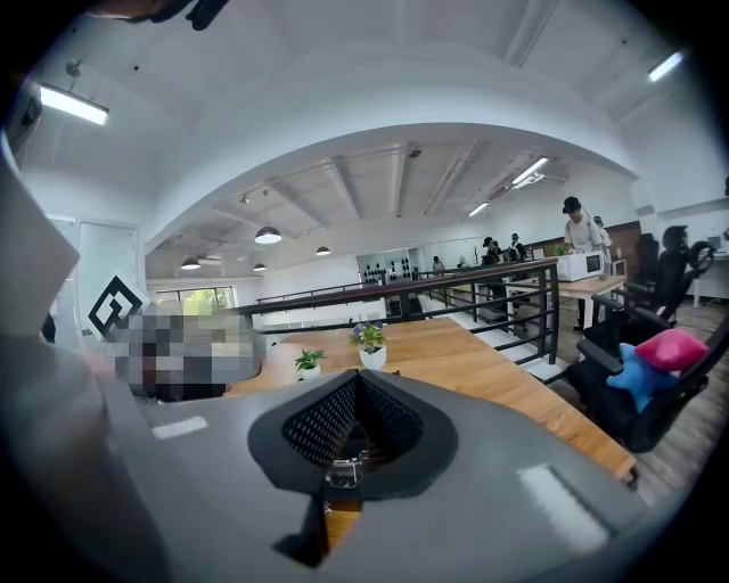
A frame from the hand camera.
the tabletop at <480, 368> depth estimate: 41.2 cm
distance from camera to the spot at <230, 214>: 361.8 cm
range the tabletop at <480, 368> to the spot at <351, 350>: 49.6 cm
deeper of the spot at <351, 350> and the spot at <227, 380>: the spot at <351, 350>
